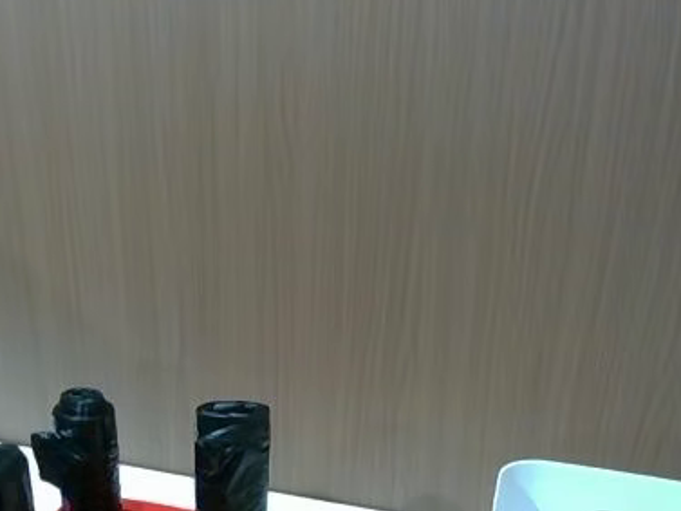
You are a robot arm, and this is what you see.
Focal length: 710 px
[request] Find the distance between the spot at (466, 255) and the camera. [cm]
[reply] Roughly 55.3cm from the viewpoint.
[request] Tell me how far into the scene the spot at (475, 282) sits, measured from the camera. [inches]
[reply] Approximately 21.9in.
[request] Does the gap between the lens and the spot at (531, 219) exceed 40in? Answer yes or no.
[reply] No
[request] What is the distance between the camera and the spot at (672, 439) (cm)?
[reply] About 54.7cm from the camera.
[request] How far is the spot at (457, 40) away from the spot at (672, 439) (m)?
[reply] I get 0.335m.
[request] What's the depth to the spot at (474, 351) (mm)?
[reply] About 568mm from the camera.
